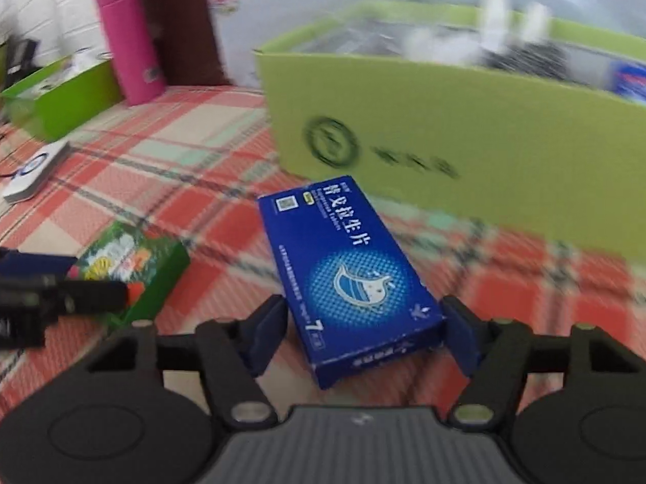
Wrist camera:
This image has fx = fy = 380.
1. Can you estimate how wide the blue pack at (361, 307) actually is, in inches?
1.8 inches.
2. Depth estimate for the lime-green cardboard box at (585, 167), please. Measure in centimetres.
15.1 centimetres.
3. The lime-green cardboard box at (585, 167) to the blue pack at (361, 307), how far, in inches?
4.6 inches.
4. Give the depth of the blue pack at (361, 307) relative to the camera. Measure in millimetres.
126 millimetres.
